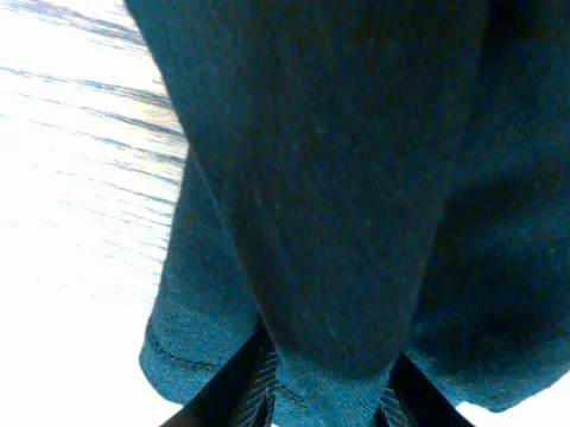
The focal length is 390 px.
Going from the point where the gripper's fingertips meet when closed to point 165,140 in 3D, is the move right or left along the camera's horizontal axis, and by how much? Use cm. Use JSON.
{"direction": "left", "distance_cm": 3.2}

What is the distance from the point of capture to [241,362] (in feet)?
0.249

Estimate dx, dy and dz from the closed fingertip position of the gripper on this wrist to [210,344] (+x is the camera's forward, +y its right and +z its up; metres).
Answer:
(0.012, -0.029, -0.001)

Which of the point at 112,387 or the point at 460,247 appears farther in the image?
the point at 112,387

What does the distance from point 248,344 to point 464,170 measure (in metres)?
0.056

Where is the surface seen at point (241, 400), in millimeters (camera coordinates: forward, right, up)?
(65, -7, -31)

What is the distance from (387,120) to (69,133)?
6.4 cm

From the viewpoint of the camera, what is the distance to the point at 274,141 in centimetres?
6.7

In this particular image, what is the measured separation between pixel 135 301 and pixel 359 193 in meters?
0.078

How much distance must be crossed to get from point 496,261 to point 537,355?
0.089 ft

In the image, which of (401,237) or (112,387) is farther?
(112,387)

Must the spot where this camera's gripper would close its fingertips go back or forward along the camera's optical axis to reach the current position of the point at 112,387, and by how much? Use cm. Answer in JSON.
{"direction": "forward", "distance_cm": 6.1}

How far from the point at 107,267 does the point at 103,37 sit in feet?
0.203

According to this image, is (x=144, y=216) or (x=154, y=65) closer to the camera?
(x=154, y=65)

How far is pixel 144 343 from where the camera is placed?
12.0cm

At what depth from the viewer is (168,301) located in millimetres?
103

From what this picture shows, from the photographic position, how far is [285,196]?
7.2 cm

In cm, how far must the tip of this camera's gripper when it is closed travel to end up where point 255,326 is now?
1.7

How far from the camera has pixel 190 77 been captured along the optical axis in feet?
0.215

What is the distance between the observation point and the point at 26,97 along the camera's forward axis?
8.0 centimetres

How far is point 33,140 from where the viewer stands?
86 mm

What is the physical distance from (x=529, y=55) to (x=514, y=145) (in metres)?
0.014

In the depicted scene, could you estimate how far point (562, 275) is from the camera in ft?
0.220

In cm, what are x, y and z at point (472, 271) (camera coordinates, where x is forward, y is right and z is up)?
(7.3, 3.7, -1.2)

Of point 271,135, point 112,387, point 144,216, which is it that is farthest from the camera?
point 112,387

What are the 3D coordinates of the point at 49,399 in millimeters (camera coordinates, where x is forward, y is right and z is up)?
(180, -103, -82)

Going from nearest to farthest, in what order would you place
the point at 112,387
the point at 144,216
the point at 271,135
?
1. the point at 271,135
2. the point at 144,216
3. the point at 112,387
